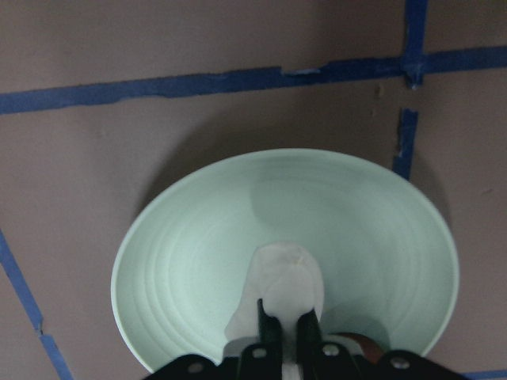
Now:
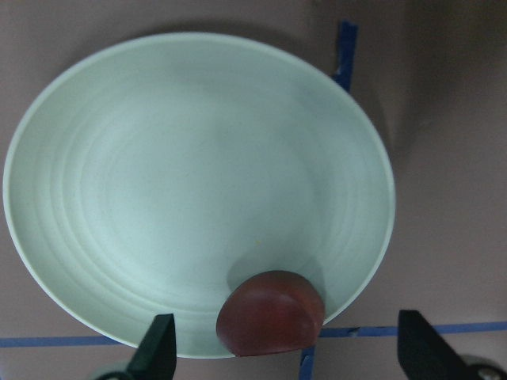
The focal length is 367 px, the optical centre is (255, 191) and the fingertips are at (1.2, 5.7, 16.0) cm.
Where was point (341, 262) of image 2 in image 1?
[406, 322]
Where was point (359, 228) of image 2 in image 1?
[424, 293]
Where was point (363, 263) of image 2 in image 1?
[428, 324]
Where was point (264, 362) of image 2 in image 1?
out of view
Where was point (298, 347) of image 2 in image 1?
out of view
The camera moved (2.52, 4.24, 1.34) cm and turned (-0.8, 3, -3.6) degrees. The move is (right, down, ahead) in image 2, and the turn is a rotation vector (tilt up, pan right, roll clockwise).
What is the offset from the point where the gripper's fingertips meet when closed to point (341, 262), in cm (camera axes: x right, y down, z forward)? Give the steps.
Match in image 1: (406, 322)
Lens distortion: small
Without the rotation = (406, 322) rotated by (0.8, -3, 3.6) degrees = (375, 322)
Parallax in y = 322 - 262 = 60 px
Pixels from centre = 322 - 191 = 131 px
Depth = (focal length · move down - pixels from centre · move ahead) / parallax = (367 · 4.24 - 131 · 1.34) / 60 = (1556.08 - 175.54) / 60 = 1380.54 / 60 = 23.0 cm
Right of the camera = (x - centre x) · depth / focal length = (341 - 255) · 23.0 / 367 = 5.4 cm
Down from the camera = (y - centre y) · depth / focal length = (262 - 191) · 23.0 / 367 = 4.4 cm
Offset = (right, down, depth) - fingertips = (5.4, 4.4, 23.0) - (1.2, 5.7, 16.0) = (4.2, -1.3, 7.0) cm
Would closing now pinch that exact spot? no
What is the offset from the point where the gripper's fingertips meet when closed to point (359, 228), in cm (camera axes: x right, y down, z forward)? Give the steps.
Match in image 1: (424, 293)
Lens distortion: small
Without the rotation = (424, 293) rotated by (0.8, -3, 3.6) degrees = (394, 295)
Parallax in y = 295 - 228 = 67 px
Pixels from centre = 295 - 191 = 104 px
Depth = (focal length · move down - pixels from centre · move ahead) / parallax = (367 · 4.24 - 104 · 1.34) / 67 = (1556.08 - 139.36) / 67 = 1416.72 / 67 = 21.1 cm
Right of the camera = (x - centre x) · depth / focal length = (359 - 255) · 21.1 / 367 = 6.0 cm
Down from the camera = (y - centre y) · depth / focal length = (228 - 191) · 21.1 / 367 = 2.1 cm
Offset = (right, down, depth) - fingertips = (6.0, 2.1, 21.1) - (1.2, 5.7, 16.0) = (4.8, -3.6, 5.1) cm
Would closing now pinch that exact spot? no
